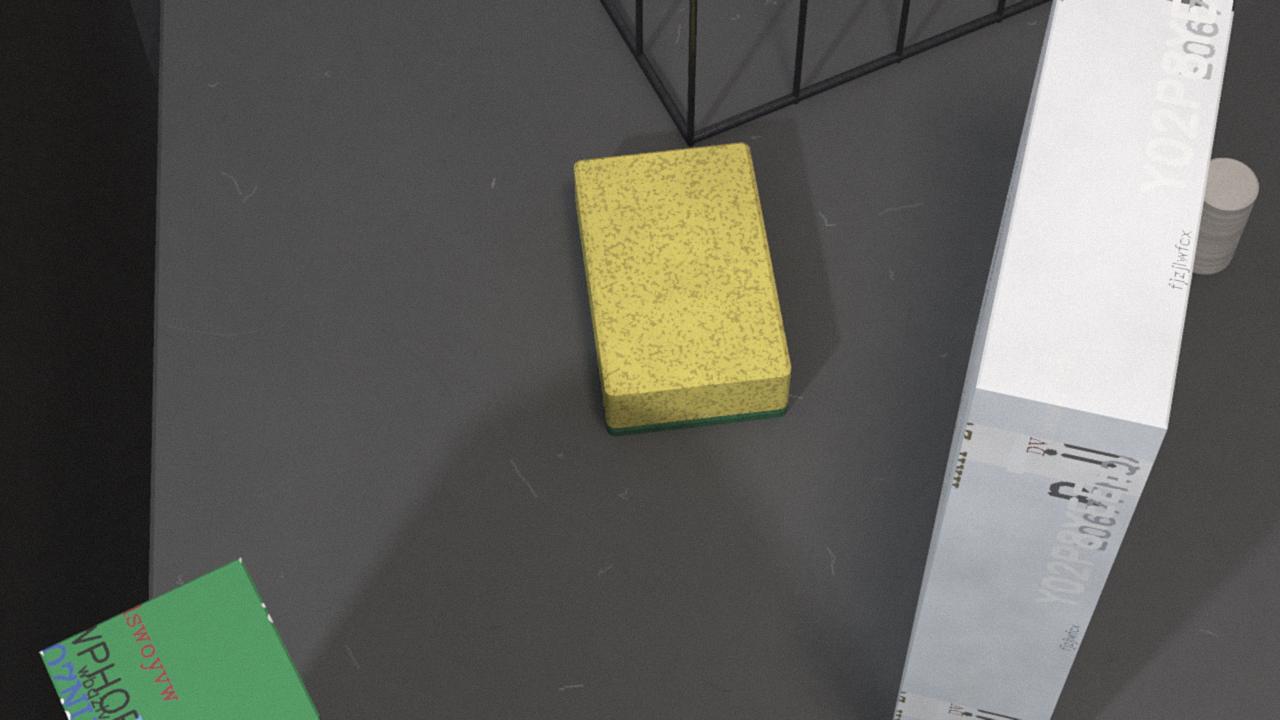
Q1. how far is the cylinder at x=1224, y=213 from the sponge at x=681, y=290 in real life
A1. 221 mm.

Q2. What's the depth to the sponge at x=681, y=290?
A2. 919 mm.

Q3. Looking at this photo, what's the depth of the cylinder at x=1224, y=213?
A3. 923 mm.

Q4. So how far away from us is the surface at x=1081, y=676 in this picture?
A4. 873 mm.

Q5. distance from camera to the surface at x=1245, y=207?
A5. 922 mm.

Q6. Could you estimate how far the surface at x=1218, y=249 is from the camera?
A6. 946 mm.

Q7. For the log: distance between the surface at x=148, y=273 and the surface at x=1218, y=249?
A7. 1100 mm.

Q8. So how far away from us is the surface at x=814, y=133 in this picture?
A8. 1002 mm.

